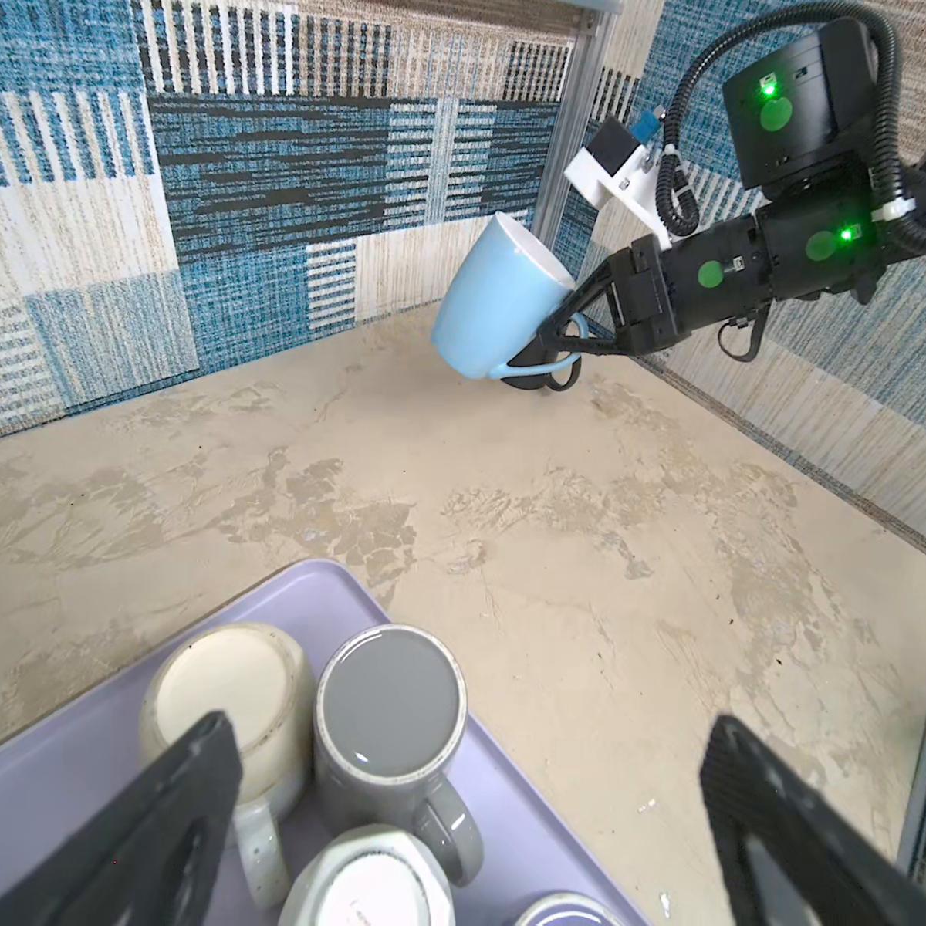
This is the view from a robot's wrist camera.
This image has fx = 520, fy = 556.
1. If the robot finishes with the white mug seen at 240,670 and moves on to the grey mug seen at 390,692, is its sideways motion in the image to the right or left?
right
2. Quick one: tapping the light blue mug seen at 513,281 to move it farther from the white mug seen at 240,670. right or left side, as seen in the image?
left
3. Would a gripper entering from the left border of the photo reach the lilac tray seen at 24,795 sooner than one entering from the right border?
yes
